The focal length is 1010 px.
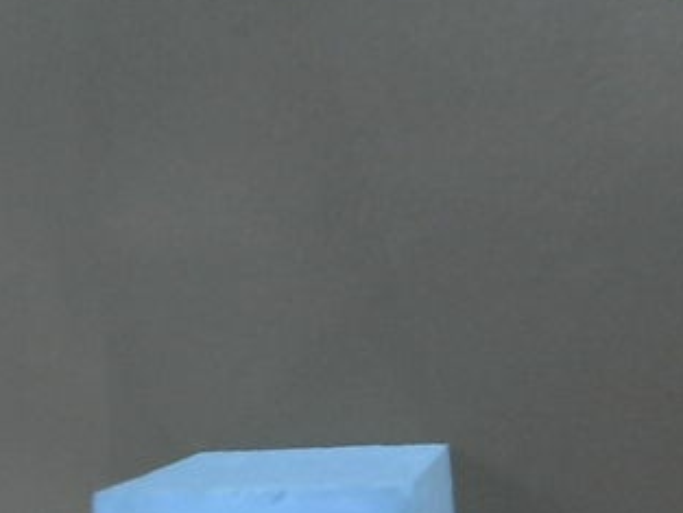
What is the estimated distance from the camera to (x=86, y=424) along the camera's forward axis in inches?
9.24

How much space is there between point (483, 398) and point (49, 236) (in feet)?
0.357

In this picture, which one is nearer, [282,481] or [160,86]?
[282,481]

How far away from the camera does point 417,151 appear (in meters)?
0.224

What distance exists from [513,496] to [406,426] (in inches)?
1.06

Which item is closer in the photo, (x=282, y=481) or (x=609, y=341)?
(x=282, y=481)

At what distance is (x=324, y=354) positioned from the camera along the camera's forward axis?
0.739 feet

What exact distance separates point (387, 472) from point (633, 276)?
2.86 inches

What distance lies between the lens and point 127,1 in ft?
0.784

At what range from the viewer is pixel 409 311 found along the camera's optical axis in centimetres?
22.2

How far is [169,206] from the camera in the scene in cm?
23.4

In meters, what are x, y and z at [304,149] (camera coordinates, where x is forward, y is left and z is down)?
(0.229, 0.008, -0.024)

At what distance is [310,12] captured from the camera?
230 millimetres

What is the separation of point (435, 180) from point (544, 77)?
3.2 centimetres

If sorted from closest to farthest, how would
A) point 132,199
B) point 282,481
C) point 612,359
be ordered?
point 282,481, point 612,359, point 132,199

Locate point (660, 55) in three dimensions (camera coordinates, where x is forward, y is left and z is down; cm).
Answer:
(21.5, -6.7, -4.2)

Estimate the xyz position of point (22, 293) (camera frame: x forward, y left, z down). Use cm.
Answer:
(24.0, 7.7, 0.9)

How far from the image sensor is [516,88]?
220 mm

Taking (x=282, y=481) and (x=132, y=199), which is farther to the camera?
(x=132, y=199)

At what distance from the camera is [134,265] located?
23.5 centimetres

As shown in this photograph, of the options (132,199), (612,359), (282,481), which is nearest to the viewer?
(282,481)

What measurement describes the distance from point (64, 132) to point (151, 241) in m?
0.035

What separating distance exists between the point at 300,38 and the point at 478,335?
7.8cm
